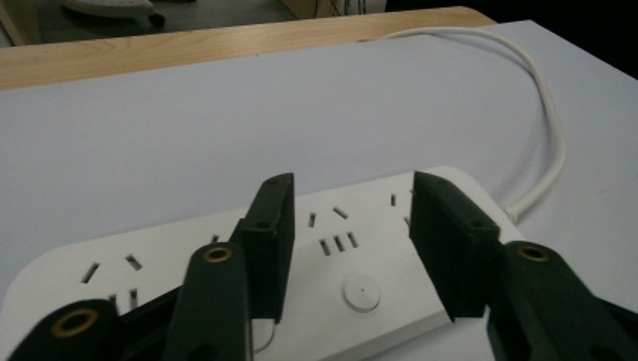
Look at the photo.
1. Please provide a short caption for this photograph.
Robot gripper above a white power strip
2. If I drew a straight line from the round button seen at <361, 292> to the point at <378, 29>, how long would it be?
0.360 metres
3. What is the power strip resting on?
A white tabletop surface
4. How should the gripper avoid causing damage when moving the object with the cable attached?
Grasp its body; avoid pulling the cable
